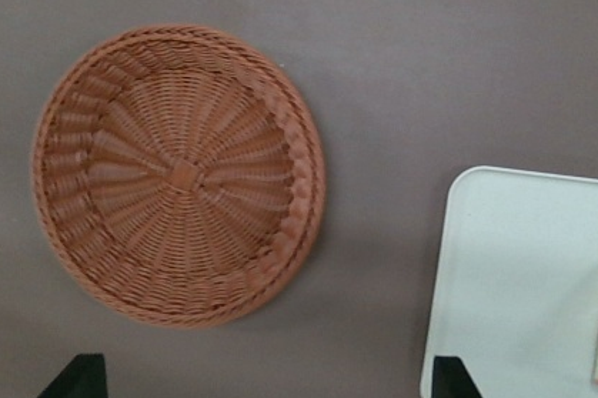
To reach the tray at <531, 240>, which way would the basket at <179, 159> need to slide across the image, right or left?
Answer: Right.
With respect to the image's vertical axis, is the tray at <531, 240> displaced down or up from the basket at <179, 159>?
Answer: Down.
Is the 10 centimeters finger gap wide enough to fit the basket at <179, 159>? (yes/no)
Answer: No.
